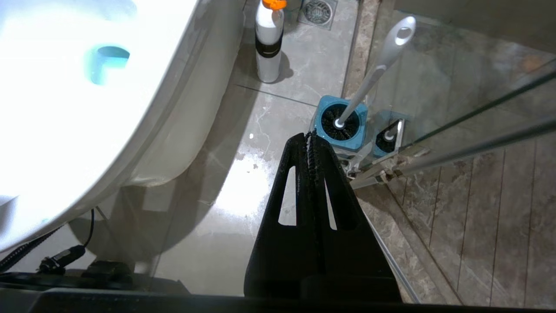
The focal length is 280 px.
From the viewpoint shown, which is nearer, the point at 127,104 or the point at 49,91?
the point at 127,104

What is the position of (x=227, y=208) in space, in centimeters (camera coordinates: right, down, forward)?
(-12.6, 12.0, 69.1)

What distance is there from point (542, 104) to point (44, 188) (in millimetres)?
422

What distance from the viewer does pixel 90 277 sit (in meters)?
0.520

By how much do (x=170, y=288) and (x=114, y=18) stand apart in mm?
570

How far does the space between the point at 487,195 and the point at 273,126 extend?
578mm

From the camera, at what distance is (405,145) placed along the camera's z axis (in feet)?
1.176

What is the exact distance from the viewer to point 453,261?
0.673 metres

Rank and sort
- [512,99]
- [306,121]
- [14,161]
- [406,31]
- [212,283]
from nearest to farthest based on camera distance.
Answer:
[512,99] < [406,31] < [14,161] < [212,283] < [306,121]

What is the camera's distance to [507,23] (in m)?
0.762

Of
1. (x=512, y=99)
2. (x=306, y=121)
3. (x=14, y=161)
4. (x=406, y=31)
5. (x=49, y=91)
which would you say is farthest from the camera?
(x=306, y=121)

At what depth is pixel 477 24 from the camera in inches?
31.00

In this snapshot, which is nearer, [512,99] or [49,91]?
[512,99]

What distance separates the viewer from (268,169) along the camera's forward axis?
2.338ft

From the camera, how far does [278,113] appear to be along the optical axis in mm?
741

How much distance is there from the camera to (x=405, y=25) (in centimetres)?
28.7

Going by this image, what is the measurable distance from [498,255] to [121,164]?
0.837 metres

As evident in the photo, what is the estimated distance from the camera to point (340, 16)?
2.691 ft

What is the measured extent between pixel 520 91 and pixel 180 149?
22.86 inches

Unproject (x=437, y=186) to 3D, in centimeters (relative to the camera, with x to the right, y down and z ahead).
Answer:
(40.4, 6.8, 70.6)

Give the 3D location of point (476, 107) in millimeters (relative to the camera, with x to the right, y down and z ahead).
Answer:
(171, -45, 238)

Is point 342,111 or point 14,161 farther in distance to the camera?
point 342,111

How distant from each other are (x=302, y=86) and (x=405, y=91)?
10.96 inches
